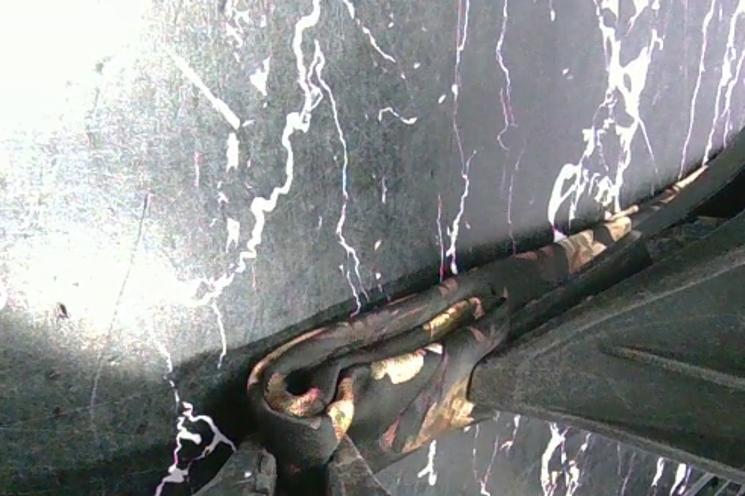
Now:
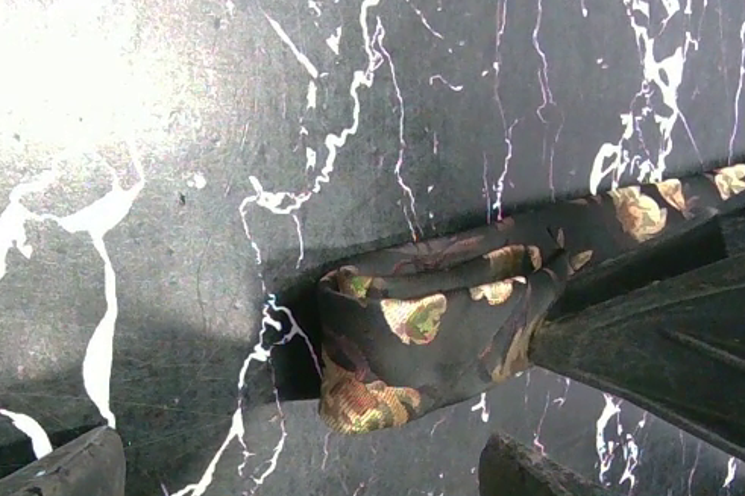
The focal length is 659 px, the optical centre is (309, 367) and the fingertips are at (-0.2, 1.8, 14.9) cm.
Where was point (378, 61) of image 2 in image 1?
[316, 98]
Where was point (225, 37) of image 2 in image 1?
[111, 87]
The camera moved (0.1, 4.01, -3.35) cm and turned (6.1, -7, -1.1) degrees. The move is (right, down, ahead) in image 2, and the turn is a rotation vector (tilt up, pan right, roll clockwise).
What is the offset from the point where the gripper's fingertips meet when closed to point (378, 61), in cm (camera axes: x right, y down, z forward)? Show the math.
Match in image 1: (316, 98)
Lens distortion: small
Corrected for the turn = (316, 98) rotated by (-6.1, 7, 1.1) degrees = (400, 176)
Shift in y = 176 - 61 = 115 px
Pixels from centre = 176 - 367 = -191 px
Depth = (focal length * move down - pixels from centre * move ahead) / shift = (659 * 4.01 - (-191) * (-3.35)) / 115 = (2642.59 - 639.85) / 115 = 2002.74 / 115 = 17.4 cm
Right of the camera = (x - centre x) * depth / focal length = (378 - 309) * 17.4 / 659 = 1.8 cm
Down from the camera = (y - centre y) * depth / focal length = (61 - 367) * 17.4 / 659 = -8.1 cm
Offset = (right, down, depth) - fingertips = (1.8, -8.1, 17.4) - (-0.2, 1.8, 14.9) = (2.0, -9.9, 2.5) cm
Would closing now pinch that exact spot? no
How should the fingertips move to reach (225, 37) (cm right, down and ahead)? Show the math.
Match in image 1: (111, 87)
Lens distortion: small
Corrected for the turn = (111, 87) rotated by (-6.1, 7, 1.1) degrees = (206, 170)
Shift in y = 170 - 37 = 133 px
Pixels from centre = 170 - 367 = -197 px
Depth = (focal length * move down - pixels from centre * move ahead) / shift = (659 * 4.01 - (-197) * (-3.35)) / 133 = (2642.59 - 659.95) / 133 = 1982.64 / 133 = 14.9 cm
Right of the camera = (x - centre x) * depth / focal length = (225 - 309) * 14.9 / 659 = -1.9 cm
Down from the camera = (y - centre y) * depth / focal length = (37 - 367) * 14.9 / 659 = -7.5 cm
Offset = (right, down, depth) - fingertips = (-1.9, -7.5, 14.9) - (-0.2, 1.8, 14.9) = (-1.7, -9.3, 0.0) cm
Would closing now pinch that exact spot? no
